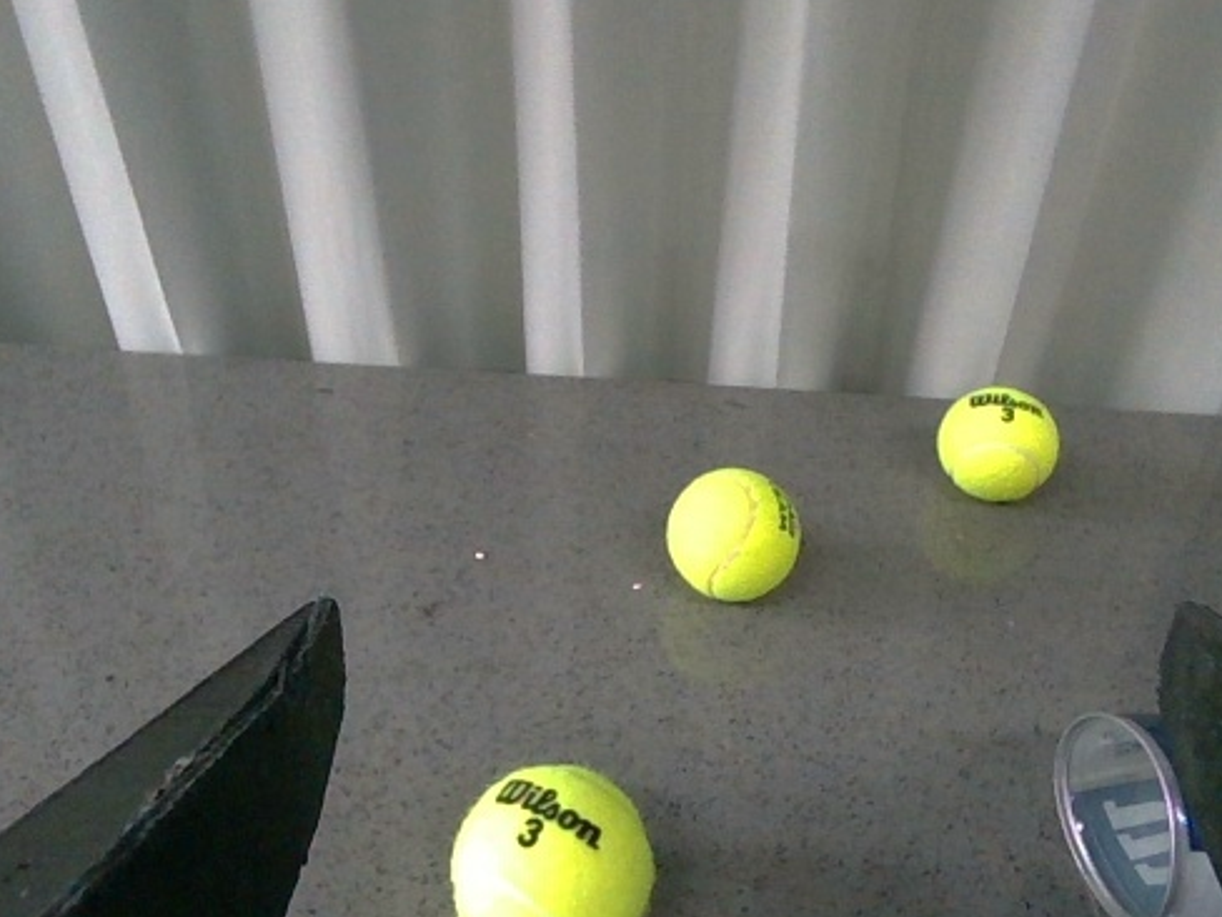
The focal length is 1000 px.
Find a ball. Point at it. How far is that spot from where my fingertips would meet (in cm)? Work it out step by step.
Where the fingertips would meet: pixel (740, 643), depth ≈ 10.2 cm
Ball: pixel (549, 870), depth ≈ 31.4 cm
Ahead = object depth - fingertip depth = 31.4 - 10.2 = 21.2 cm
Right of the fingertips ≈ -4.1 cm
Down from the fingertips ≈ 11.7 cm
Total distance = √(ahead² + right² + down²) = √(21.2² + (-4.1)² + 11.7²) = 24.6 cm
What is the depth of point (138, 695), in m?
0.441
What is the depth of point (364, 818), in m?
0.394
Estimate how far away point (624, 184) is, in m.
0.642
